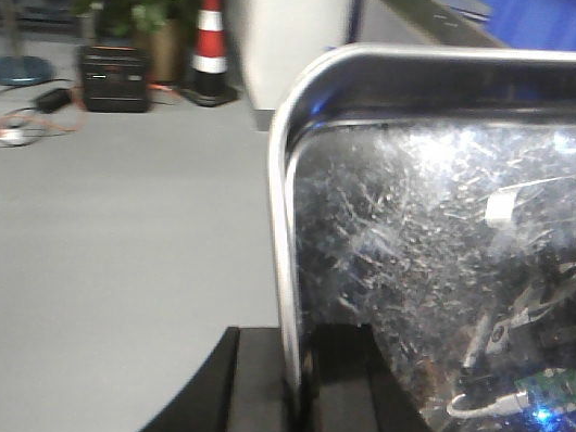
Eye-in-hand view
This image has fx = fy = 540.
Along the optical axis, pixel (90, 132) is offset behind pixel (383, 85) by 2.0 metres.
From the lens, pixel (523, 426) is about 0.2 metres away.
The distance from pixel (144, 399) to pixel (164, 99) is 1.6 metres.
